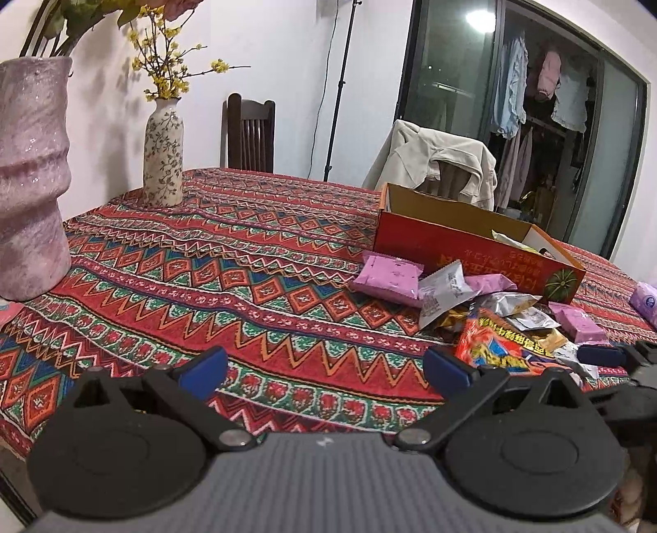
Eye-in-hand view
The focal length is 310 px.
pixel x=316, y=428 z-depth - 0.172 m
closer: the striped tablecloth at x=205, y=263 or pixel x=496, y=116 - The striped tablecloth at x=205, y=263
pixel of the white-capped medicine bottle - No white-capped medicine bottle in this image
